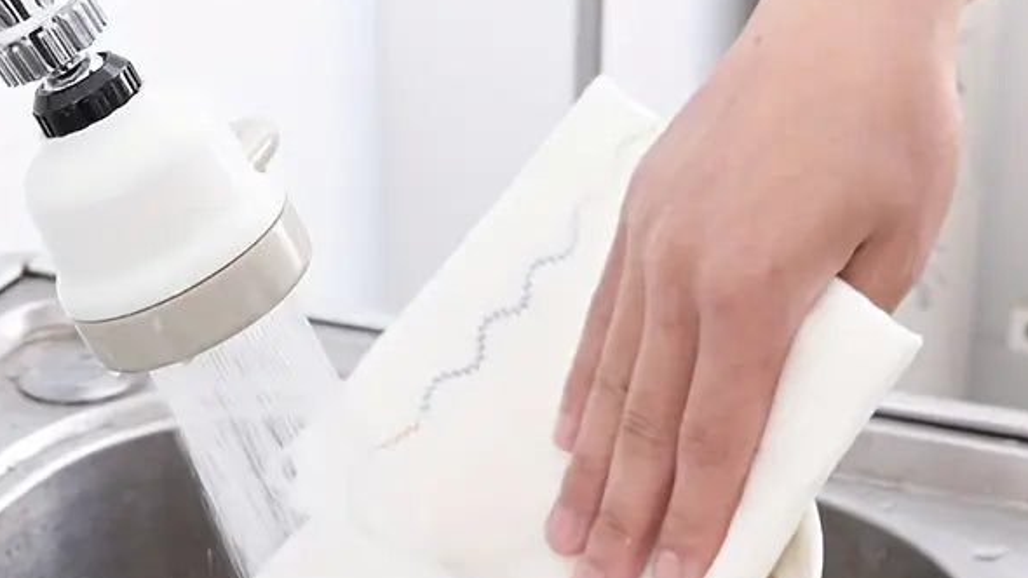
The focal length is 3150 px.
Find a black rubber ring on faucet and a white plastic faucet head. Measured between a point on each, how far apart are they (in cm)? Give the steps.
Black rubber ring on faucet: pixel (86, 96), depth ~ 75.4 cm
White plastic faucet head: pixel (155, 221), depth ~ 75.6 cm
Gap across the image ~ 3.4 cm
Depth gap = 75.6 - 75.4 = 0.2 cm
Straight-line distance = sqrt(gap across the image**2 + depth gap**2) = sqrt(3.4**2 + 0.2**2) = 3.4 cm
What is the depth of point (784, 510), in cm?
92.6
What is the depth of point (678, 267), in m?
0.927
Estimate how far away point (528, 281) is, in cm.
101.2
